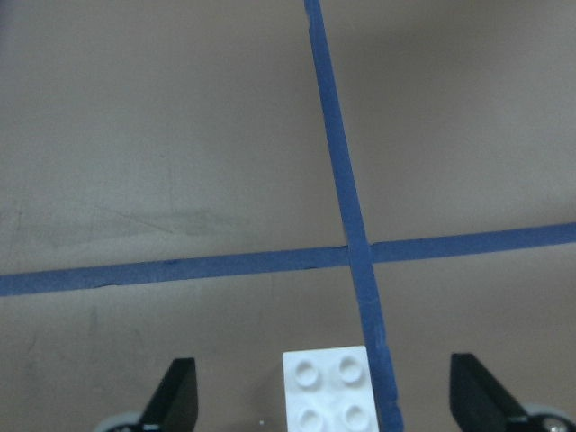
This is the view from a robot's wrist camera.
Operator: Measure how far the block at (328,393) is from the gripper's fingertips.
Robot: 1.0 centimetres.
